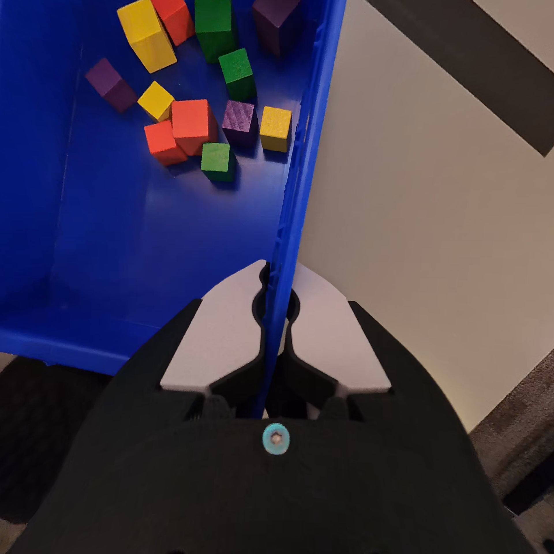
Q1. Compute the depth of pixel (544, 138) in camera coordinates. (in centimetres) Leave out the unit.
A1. 18.5

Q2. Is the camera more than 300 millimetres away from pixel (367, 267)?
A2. no

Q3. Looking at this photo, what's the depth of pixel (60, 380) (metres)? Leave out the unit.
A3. 0.206

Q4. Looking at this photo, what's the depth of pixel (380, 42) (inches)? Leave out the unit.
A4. 7.2

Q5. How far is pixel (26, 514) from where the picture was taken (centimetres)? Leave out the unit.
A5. 21.7

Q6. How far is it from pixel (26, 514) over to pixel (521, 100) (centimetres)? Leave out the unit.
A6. 56.0

